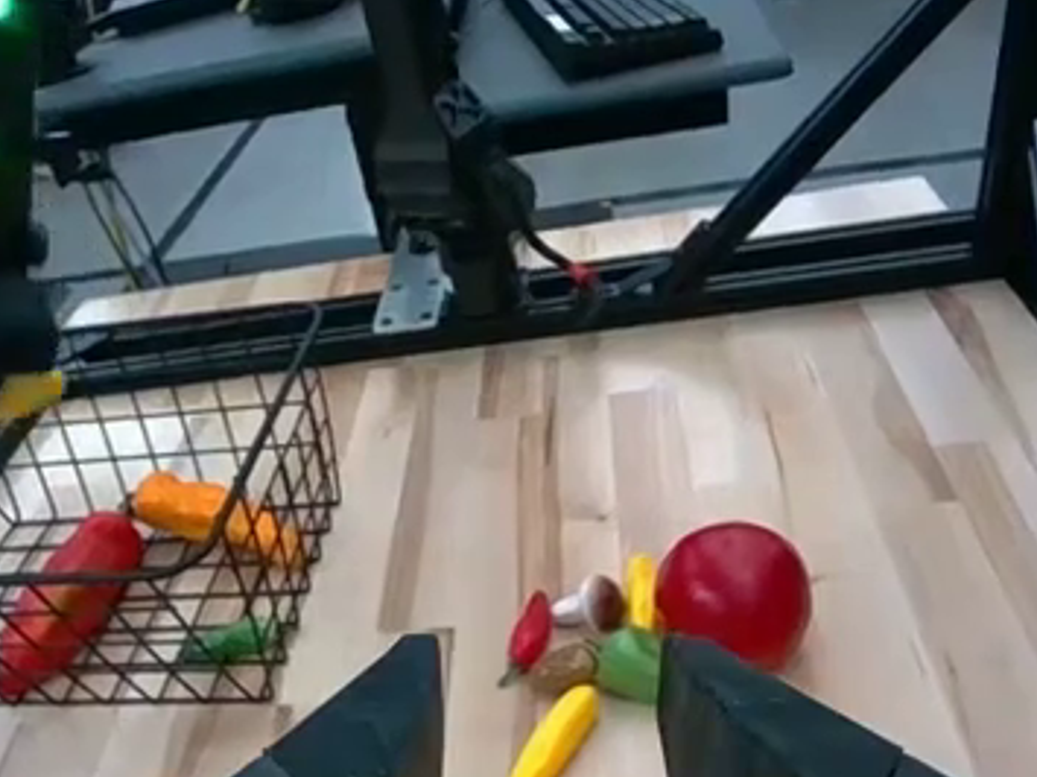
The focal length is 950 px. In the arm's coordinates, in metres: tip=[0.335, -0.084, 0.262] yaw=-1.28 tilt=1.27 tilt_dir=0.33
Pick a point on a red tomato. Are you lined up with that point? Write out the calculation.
Red tomato: at (734, 576)
Going straight down, the gripper lands: below the picture
Error right in the picture ≈ 0.077 m
Error up in the picture ≈ 0.232 m
Picture right, in the arm's axes = (cos(yaw), sin(yaw)) = (cos(-1.28), sin(-1.28)) = (0.287, -0.958)
Picture up, in the arm's axes = (-sin(yaw), cos(yaw)) = (0.958, 0.287)
Move = error right * picture right + error up * picture up = 0.077 * (0.287, -0.958) + 0.232 * (0.958, 0.287) = (0.244, -0.007) m
New position = tip + move = (0.335, -0.084) + (0.244, -0.007) = (0.579, -0.091) m
Distance to move = sqrt(0.244^2 + (-0.007)^2) = 0.244 m
Lined up (within 0.02 m)? 0.244 >= 0.02, so no
